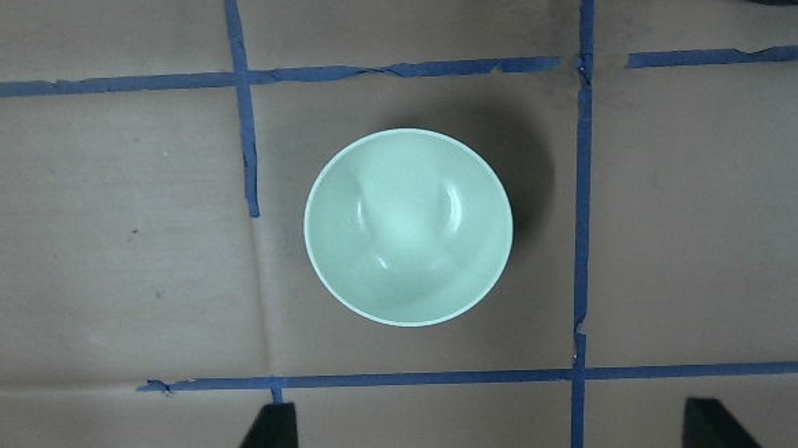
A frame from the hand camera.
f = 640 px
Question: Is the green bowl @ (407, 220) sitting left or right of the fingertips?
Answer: Easy: left.

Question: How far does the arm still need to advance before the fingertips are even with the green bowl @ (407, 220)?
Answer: About 29.6 cm.

